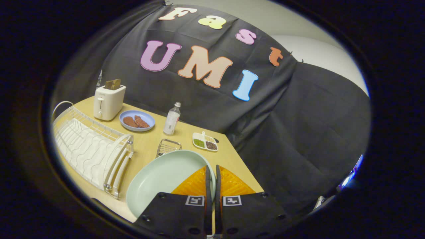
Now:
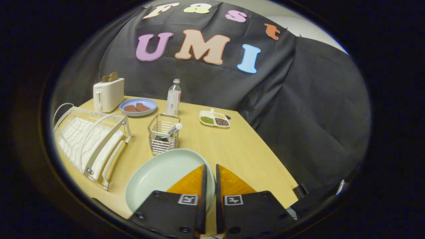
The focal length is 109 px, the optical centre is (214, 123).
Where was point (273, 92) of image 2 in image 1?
[261, 119]
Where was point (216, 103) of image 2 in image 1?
[207, 125]
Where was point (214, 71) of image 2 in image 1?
[211, 94]
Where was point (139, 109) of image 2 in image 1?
[138, 123]
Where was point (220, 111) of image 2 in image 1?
[210, 134]
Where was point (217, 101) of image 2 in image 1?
[208, 123]
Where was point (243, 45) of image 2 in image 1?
[243, 71]
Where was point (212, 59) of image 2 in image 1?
[211, 82]
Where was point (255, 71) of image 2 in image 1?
[248, 98]
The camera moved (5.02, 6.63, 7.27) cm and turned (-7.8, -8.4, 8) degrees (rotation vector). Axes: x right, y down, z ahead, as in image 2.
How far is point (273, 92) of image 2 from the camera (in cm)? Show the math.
Same point in image 1: (261, 119)
Lens distortion: too large to triangulate
Depth ≈ 85.3 cm
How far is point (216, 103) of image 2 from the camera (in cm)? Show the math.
Same point in image 1: (207, 125)
Lens distortion: small
Corrected for the turn = (207, 125) rotated by (7.8, 8.4, -8) degrees = (222, 110)
Disparity in y = 110 - 103 = 7 px, too small to triangulate
Depth ≈ 83.2 cm
